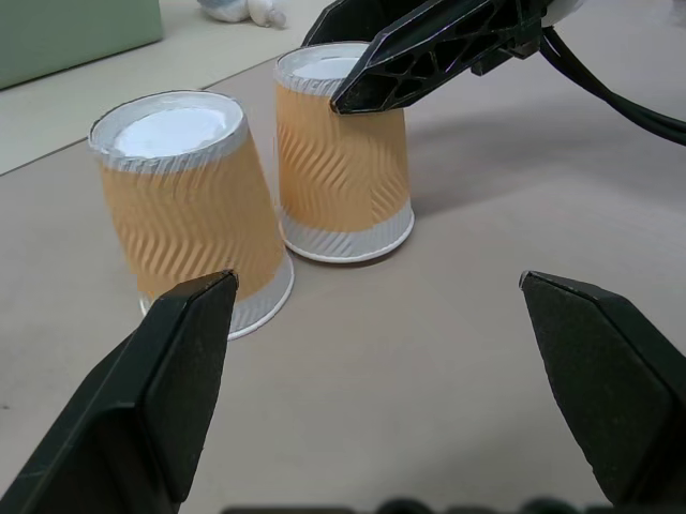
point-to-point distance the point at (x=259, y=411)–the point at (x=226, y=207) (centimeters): 7.7
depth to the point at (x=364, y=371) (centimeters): 16.9
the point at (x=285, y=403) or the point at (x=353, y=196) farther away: point at (x=353, y=196)
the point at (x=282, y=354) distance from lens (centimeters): 17.6
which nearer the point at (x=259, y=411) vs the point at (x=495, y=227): point at (x=259, y=411)
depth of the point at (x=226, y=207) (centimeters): 15.5
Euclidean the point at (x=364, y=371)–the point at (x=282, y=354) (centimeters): 3.5
